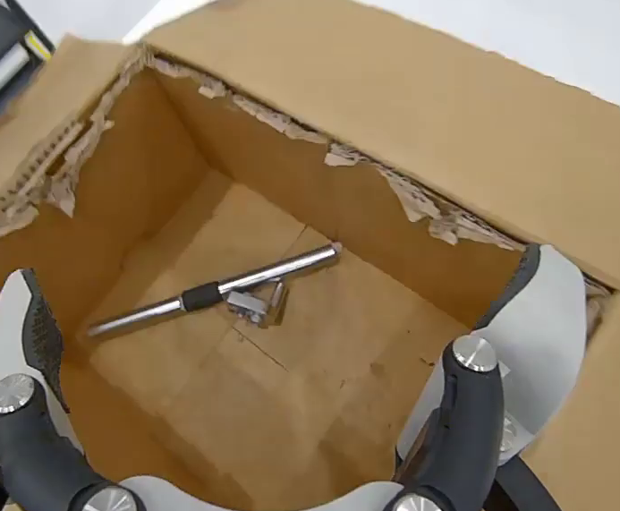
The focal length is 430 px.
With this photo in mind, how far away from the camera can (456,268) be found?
270 mm

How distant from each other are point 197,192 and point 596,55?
1290 millimetres

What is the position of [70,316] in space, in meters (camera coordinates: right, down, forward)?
(-0.213, 0.057, 0.356)

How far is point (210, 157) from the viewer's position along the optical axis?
1.250 feet

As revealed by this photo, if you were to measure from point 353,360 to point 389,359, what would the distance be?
0.028 metres

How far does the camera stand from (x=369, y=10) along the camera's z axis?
28.2cm

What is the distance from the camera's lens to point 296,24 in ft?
0.899

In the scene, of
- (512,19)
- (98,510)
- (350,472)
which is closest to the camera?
(98,510)

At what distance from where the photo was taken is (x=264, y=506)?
1.041 feet

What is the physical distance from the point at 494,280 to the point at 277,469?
20.8 cm

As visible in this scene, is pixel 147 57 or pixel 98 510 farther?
pixel 147 57

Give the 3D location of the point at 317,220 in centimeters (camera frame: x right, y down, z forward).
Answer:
(-0.3, -2.4, 35.7)

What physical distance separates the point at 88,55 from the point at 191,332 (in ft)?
0.748

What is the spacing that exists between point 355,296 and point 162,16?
40.7 cm

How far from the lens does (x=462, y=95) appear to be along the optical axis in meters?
0.242

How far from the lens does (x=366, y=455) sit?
0.322m

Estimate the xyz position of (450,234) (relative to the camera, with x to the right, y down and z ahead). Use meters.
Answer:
(0.070, -0.008, 0.235)

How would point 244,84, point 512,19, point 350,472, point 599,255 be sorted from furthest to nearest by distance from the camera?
point 512,19, point 350,472, point 244,84, point 599,255

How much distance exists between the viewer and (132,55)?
269 mm

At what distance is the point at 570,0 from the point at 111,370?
1.545 metres

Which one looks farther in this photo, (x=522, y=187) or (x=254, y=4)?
(x=254, y=4)

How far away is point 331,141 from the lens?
0.237 meters
